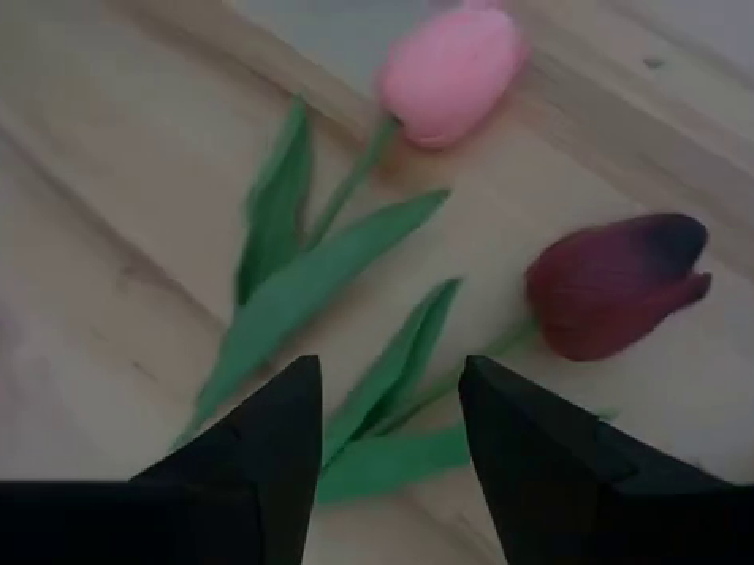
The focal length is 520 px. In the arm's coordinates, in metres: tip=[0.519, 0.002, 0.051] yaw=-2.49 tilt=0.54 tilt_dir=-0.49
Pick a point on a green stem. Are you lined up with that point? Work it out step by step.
Green stem: at (387, 127)
Spot straight below the gripper: (424, 367)
Offset right in the picture: about -0.010 m
Offset up in the picture: about 0.079 m
Picture right, in the arm's axes = (cos(yaw), sin(yaw)) = (cos(-2.49), sin(-2.49)) = (-0.795, -0.606)
Picture up, in the arm's axes = (-sin(yaw), cos(yaw)) = (0.606, -0.795)
Move = offset right * picture right + offset up * picture up = -0.010 * (-0.795, -0.606) + 0.079 * (0.606, -0.795) = (0.056, -0.057) m
New position = tip + move = (0.519, 0.002) + (0.056, -0.057) = (0.575, -0.055) m
Length of the move = sqrt(0.056^2 + (-0.057)^2) = 0.080 m
Lined up (within 0.02 m)? 0.080 >= 0.02, so no
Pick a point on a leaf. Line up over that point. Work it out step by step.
Leaf: at (392, 379)
Spot straight below the gripper: (424, 367)
Offset right in the picture: about -0.010 m
Offset up in the picture: about -0.003 m
Picture right, in the arm's axes = (cos(yaw), sin(yaw)) = (cos(-2.49), sin(-2.49)) = (-0.795, -0.606)
Picture up, in the arm's axes = (-sin(yaw), cos(yaw)) = (0.606, -0.795)
Move = offset right * picture right + offset up * picture up = -0.010 * (-0.795, -0.606) + (-0.003) * (0.606, -0.795) = (0.006, 0.008) m
New position = tip + move = (0.519, 0.002) + (0.006, 0.008) = (0.525, 0.010) m
Length of the move = sqrt(0.006^2 + 0.008^2) = 0.010 m
Lined up to begin with (within 0.02 m)? 0.010 < 0.02, so yes
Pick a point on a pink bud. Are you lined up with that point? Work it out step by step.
Pink bud: at (450, 68)
Spot straight below the gripper: (424, 367)
Offset right in the picture: about 0.012 m
Offset up in the picture: about 0.089 m
Picture right, in the arm's axes = (cos(yaw), sin(yaw)) = (cos(-2.49), sin(-2.49)) = (-0.795, -0.606)
Picture up, in the arm's axes = (-sin(yaw), cos(yaw)) = (0.606, -0.795)
Move = offset right * picture right + offset up * picture up = 0.012 * (-0.795, -0.606) + 0.089 * (0.606, -0.795) = (0.044, -0.078) m
New position = tip + move = (0.519, 0.002) + (0.044, -0.078) = (0.563, -0.076) m
Length of the move = sqrt(0.044^2 + (-0.078)^2) = 0.090 m
Lined up (within 0.02 m)? 0.090 >= 0.02, so no
